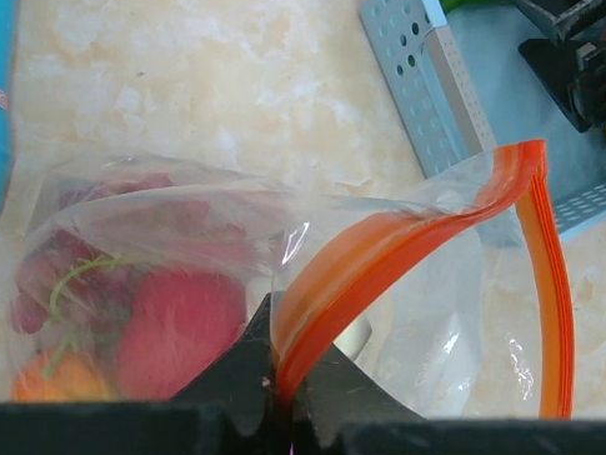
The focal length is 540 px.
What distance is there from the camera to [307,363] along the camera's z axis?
0.309 ft

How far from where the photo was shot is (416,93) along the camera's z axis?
0.366m

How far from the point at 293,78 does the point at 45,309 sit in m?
0.216

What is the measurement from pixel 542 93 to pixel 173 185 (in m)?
0.320

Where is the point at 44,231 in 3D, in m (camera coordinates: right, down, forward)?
(-0.140, 0.002, 0.286)

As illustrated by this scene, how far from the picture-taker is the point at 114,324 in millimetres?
260

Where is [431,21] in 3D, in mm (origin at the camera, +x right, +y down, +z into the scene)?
(75, -120, 321)

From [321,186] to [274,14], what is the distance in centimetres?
12.4

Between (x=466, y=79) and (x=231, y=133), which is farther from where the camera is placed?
(x=231, y=133)

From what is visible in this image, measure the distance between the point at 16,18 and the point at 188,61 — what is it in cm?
10.0

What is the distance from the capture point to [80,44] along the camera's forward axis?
32.3 cm

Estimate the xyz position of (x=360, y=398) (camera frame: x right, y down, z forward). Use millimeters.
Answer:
(9, 26, 83)

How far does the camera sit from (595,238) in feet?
1.482

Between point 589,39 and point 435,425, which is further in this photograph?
point 589,39

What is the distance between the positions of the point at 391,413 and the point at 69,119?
0.295m

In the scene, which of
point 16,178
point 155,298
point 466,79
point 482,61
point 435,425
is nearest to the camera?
point 435,425

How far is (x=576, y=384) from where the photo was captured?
0.420 metres

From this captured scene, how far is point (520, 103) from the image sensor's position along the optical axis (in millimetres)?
440

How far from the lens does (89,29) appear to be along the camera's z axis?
326 millimetres

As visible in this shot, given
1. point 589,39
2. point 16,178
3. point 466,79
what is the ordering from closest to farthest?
point 16,178
point 466,79
point 589,39

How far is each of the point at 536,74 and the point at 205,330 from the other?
33.5cm

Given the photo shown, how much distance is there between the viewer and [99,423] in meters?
0.033

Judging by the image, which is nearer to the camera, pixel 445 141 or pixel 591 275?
pixel 445 141
